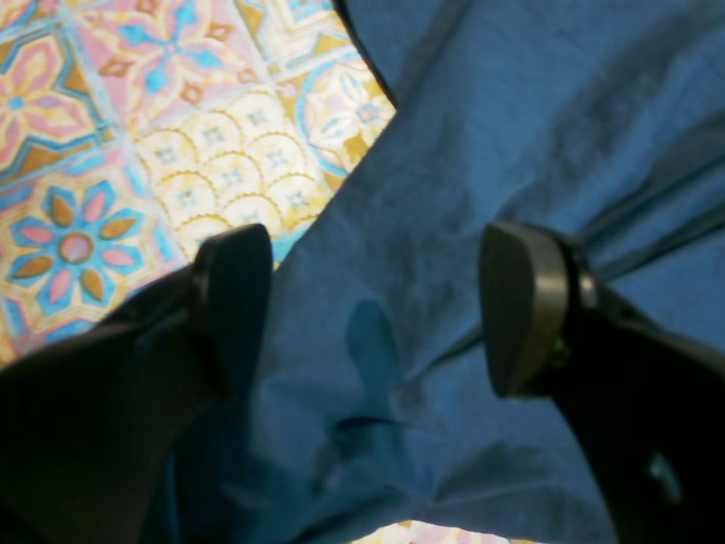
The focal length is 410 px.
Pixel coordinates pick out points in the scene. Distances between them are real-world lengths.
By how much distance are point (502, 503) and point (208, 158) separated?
25.5 cm

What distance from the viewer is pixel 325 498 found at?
19.0cm

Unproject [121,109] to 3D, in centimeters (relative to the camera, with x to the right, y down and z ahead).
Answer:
(-14.1, -9.6, 25.2)

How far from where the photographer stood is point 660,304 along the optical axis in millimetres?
224

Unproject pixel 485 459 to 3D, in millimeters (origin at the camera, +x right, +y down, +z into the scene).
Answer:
(63, 95, 203)

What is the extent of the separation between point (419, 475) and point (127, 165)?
0.768ft

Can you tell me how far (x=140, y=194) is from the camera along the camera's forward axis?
243mm

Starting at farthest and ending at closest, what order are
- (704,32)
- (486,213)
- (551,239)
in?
1. (704,32)
2. (486,213)
3. (551,239)

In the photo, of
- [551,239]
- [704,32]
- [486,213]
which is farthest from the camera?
[704,32]

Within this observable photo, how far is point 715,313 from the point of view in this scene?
8.88 inches

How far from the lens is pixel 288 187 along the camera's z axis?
0.823 feet

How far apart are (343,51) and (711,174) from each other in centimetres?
24.0

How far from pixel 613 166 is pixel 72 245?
30.8 cm

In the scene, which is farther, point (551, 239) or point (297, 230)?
point (297, 230)

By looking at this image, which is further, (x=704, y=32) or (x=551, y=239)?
(x=704, y=32)

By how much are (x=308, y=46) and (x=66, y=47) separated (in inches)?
5.63

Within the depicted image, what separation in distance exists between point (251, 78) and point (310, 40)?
1.86 inches

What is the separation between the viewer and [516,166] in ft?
0.76

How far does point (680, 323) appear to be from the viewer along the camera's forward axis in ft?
0.74

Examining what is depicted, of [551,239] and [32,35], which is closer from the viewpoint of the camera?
[551,239]

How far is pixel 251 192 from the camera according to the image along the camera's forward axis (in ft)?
0.81

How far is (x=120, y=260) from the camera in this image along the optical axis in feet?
0.77

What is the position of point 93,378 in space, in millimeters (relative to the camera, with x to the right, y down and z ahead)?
(-39, 15, 61)
